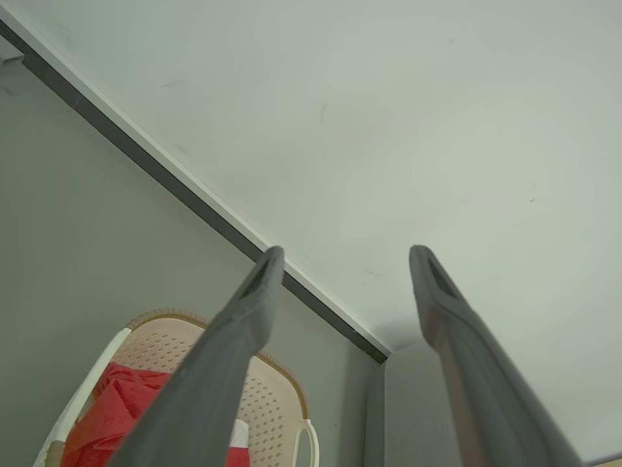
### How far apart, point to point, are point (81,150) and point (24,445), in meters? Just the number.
0.449

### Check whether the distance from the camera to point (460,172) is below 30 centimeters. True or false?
False.

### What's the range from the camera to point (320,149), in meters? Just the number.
0.588

